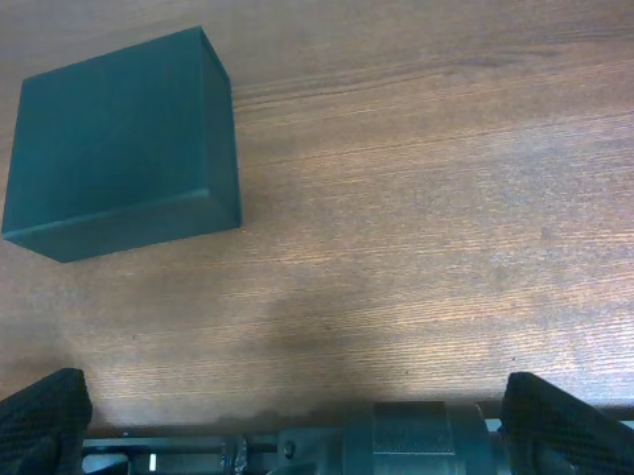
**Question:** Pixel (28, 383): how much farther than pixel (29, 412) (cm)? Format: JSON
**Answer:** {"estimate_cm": 34.1}

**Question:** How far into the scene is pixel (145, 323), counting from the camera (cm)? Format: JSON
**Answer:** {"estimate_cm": 41.1}

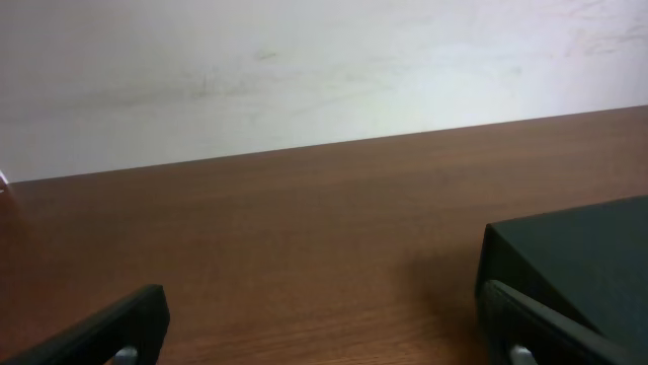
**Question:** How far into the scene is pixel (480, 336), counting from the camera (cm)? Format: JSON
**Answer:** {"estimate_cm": 26.4}

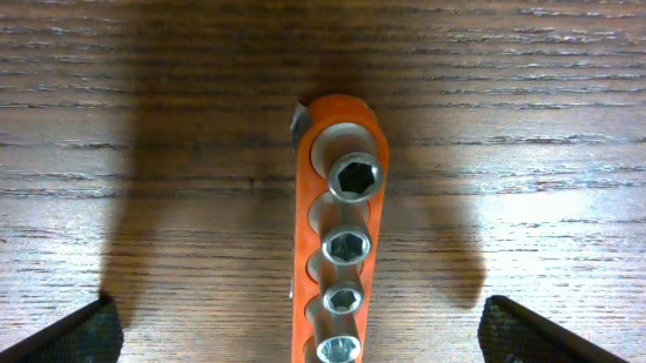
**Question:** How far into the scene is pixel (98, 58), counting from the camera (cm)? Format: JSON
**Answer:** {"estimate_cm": 6.6}

